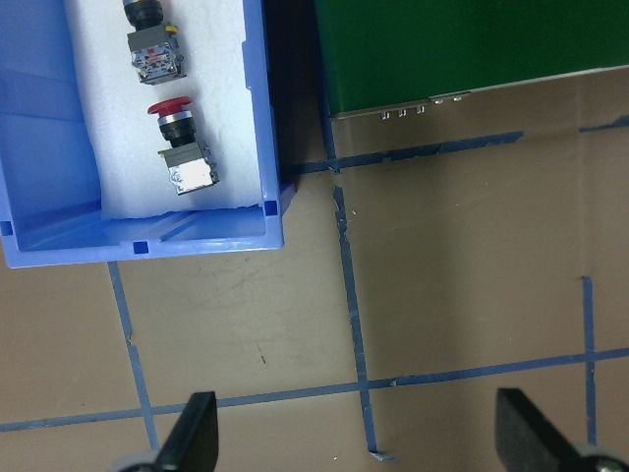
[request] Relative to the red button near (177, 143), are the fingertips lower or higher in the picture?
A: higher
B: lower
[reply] B
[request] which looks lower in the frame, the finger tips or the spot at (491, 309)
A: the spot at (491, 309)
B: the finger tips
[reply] B
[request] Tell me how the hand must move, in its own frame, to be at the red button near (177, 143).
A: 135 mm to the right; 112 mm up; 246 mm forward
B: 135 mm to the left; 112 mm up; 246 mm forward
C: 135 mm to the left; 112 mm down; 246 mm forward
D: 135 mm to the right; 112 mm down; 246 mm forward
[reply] B
